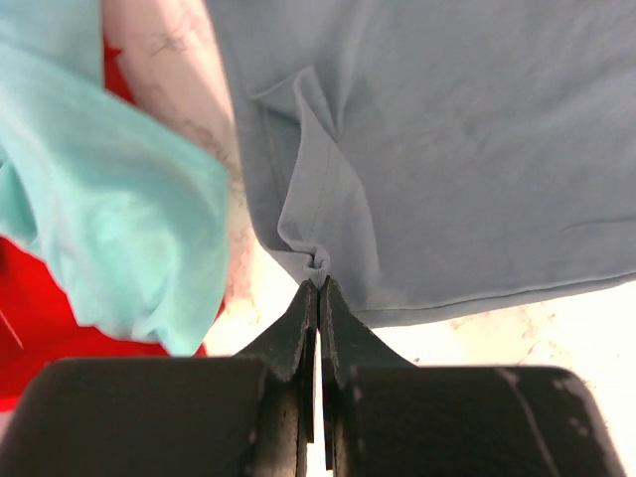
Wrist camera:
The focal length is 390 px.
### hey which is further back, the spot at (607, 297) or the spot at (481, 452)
spot at (607, 297)

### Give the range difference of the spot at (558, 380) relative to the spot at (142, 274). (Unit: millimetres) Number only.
-194

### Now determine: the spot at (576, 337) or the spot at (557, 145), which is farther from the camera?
spot at (576, 337)

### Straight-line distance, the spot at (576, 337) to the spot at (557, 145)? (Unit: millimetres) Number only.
130

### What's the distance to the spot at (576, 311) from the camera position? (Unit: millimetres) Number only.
254

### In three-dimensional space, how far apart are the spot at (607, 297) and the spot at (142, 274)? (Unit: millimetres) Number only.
289

